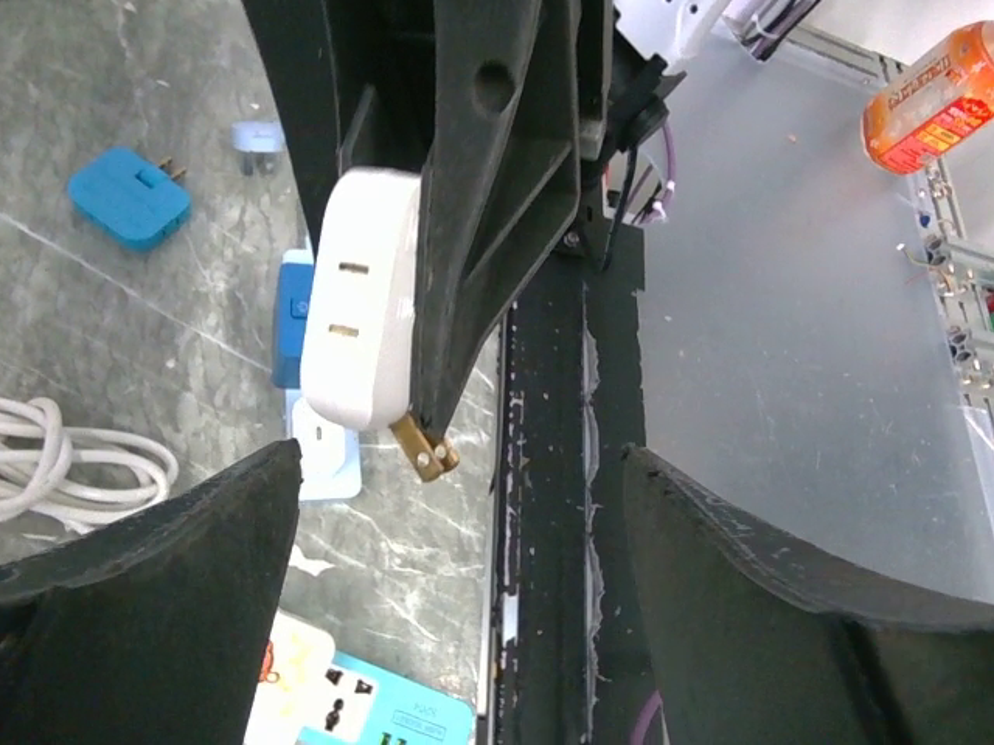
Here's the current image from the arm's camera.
Under the rule 'ignore the white plug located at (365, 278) unless it is the nearer of it and the teal power strip to the lens', is the white plug ignored?
Options: yes | no
-> no
Would the teal power strip need a longer hook than the white plug to pull it in to the camera?
Options: yes | no
-> yes
